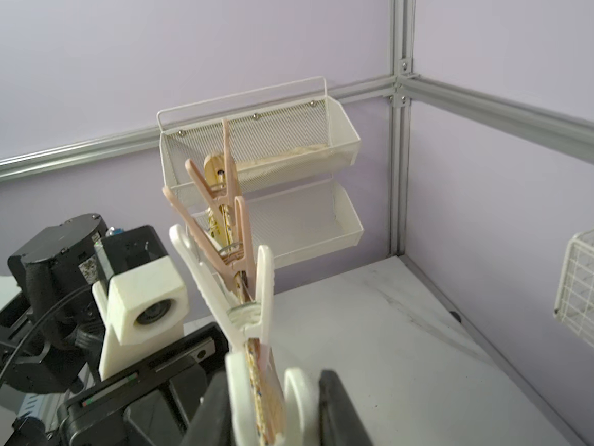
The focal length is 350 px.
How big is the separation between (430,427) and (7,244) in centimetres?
79.5

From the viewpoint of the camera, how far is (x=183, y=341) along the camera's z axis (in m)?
0.224

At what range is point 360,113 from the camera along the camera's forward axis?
730mm

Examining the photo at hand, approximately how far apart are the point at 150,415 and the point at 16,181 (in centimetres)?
60.3

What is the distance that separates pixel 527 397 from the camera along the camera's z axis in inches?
23.65

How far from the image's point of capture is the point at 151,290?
159 mm

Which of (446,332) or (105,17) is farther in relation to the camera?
(446,332)

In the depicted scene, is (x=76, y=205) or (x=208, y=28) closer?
(x=208, y=28)

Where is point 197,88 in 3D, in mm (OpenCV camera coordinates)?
(-183, -230, 605)

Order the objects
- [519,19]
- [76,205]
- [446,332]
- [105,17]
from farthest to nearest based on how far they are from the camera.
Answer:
[446,332]
[76,205]
[105,17]
[519,19]

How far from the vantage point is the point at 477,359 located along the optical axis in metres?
0.647

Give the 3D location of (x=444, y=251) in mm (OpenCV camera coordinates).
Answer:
(303, 51, 752)

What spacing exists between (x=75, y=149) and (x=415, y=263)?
2.528 feet

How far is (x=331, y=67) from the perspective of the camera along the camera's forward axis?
663 mm

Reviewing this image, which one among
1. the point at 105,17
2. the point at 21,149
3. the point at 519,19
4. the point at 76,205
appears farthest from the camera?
the point at 76,205

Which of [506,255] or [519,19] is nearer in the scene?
[519,19]

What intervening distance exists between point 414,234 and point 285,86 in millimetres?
450

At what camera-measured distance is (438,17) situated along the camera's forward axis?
58.5 cm

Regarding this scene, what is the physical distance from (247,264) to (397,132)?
0.650 meters

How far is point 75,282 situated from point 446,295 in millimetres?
734

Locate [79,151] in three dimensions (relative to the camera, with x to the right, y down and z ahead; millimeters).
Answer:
(-386, -119, 577)

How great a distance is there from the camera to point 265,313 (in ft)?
0.525

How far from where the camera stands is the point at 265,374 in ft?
0.489
